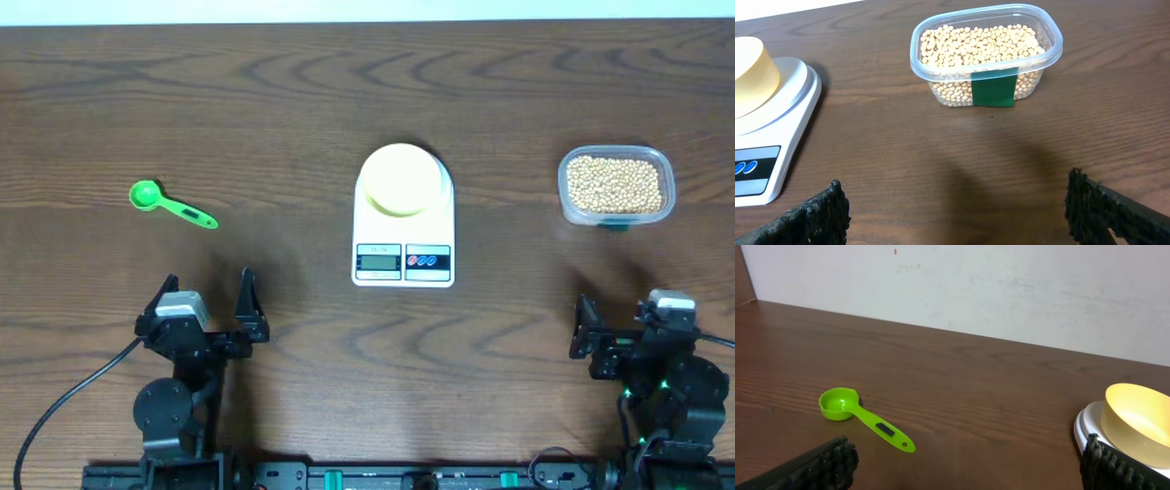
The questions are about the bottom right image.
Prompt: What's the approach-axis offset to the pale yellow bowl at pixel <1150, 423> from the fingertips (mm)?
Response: About 187 mm

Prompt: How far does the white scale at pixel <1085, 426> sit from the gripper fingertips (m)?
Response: About 0.277 m

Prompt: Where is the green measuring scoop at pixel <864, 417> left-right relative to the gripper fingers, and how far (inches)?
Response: Left by 5.3 in

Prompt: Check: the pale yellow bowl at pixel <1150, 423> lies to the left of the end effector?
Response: No

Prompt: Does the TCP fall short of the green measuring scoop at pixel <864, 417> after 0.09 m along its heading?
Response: Yes

